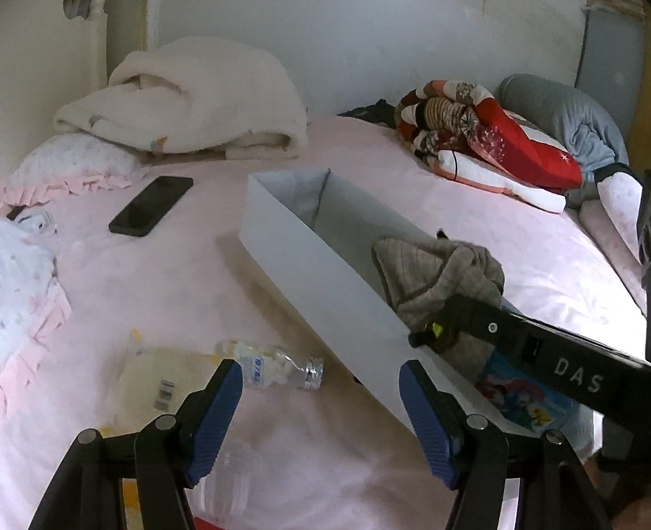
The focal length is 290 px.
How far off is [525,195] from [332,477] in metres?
0.769

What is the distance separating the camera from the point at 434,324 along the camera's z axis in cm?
14.0

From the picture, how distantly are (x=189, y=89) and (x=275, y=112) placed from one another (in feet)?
0.668

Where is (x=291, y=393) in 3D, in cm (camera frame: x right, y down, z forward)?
(-2.8, 10.6, 22.3)

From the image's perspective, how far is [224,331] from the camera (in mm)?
258

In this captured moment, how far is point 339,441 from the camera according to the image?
19.6 cm

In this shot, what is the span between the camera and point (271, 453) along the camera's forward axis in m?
0.183

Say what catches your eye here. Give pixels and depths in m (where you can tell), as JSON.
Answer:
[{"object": "pale yellow packet", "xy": [160, 382], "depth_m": 0.177}, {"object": "pink bed sheet", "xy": [184, 282], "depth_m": 0.296}, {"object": "small clear bottle", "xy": [274, 363]}, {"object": "long white box", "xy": [307, 263], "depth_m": 0.196}, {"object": "folded white blanket", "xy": [193, 97], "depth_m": 0.494}, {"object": "black phone", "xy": [151, 204], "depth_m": 0.401}]

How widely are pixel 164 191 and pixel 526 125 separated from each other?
3.000ft

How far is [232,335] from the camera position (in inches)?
10.09

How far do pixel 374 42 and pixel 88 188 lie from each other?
1013 millimetres

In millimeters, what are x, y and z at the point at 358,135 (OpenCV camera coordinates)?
(96, -377, 783)

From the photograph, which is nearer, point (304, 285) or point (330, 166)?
point (304, 285)

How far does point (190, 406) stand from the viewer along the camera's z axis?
0.248 feet

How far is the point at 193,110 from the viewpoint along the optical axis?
494 mm

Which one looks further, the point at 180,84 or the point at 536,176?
the point at 536,176

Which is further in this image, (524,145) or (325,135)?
(325,135)

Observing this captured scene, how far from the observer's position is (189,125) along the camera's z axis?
1.614 feet
